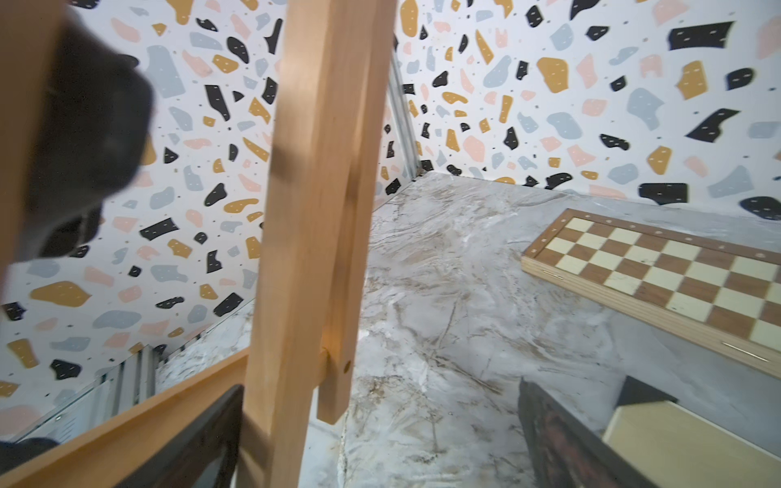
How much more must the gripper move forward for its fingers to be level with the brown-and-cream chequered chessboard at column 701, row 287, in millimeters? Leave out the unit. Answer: 161
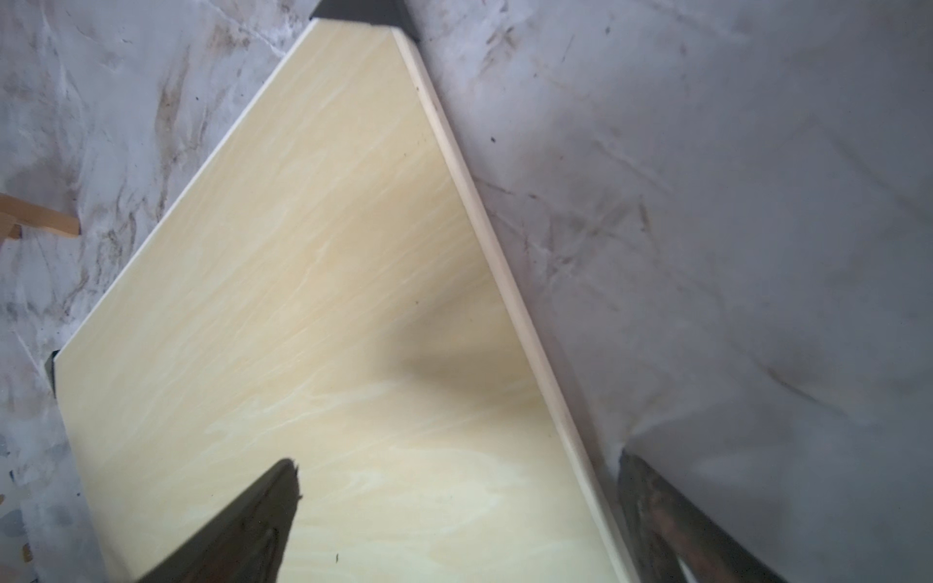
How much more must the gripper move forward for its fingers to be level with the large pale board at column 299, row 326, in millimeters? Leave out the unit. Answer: 58
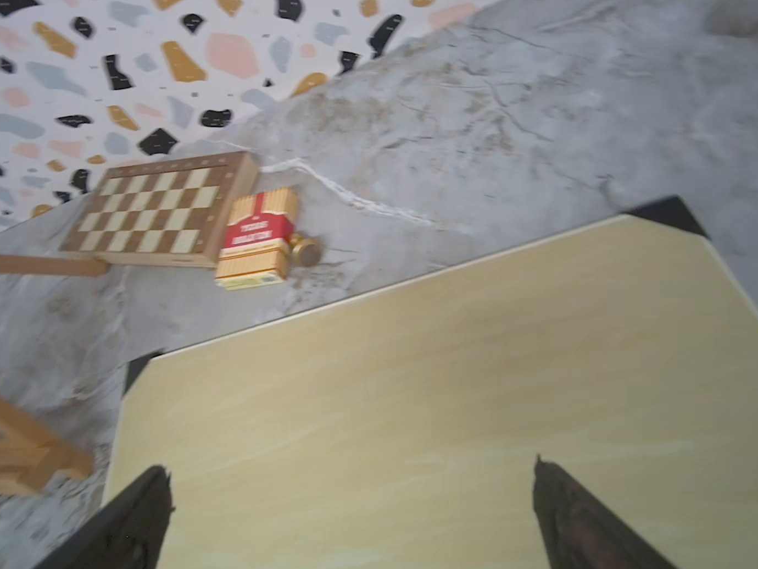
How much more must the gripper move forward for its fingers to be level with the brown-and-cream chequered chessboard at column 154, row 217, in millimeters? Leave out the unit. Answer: 323
